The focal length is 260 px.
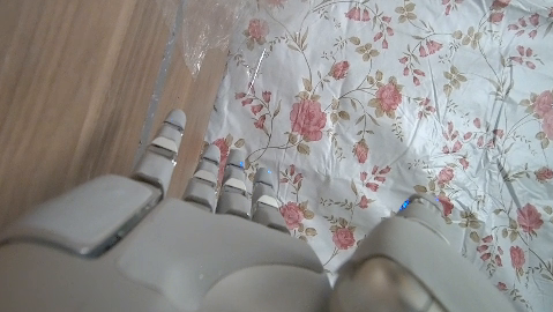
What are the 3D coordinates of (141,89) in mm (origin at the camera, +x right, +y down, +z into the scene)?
(-120, -54, 220)

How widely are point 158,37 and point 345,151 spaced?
432 millimetres

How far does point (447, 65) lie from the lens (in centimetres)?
59.6

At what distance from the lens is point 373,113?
564 mm

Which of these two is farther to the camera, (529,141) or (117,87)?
(529,141)

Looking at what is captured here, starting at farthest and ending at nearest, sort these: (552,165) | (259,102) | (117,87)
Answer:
(552,165) > (259,102) > (117,87)

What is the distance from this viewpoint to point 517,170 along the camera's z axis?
0.605m

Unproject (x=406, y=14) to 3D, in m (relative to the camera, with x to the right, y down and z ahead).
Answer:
(0.292, -0.295, 0.594)

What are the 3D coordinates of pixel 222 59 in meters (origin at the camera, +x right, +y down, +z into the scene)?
(-0.106, -0.173, 0.492)

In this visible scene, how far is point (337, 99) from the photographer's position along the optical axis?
1.854ft

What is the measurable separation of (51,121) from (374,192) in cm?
55.4

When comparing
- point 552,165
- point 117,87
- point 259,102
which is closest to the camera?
point 117,87

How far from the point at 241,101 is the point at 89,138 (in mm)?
397

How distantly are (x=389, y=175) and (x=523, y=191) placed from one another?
31.5 cm

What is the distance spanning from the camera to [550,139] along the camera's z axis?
613mm

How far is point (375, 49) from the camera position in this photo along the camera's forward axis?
0.584m

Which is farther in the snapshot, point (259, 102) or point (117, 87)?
point (259, 102)

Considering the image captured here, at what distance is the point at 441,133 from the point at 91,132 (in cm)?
63.7

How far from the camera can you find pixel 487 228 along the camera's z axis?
577 mm

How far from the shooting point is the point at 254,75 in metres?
0.549

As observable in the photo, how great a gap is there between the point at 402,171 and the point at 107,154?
0.548 m

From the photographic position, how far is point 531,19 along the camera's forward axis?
2.014 ft
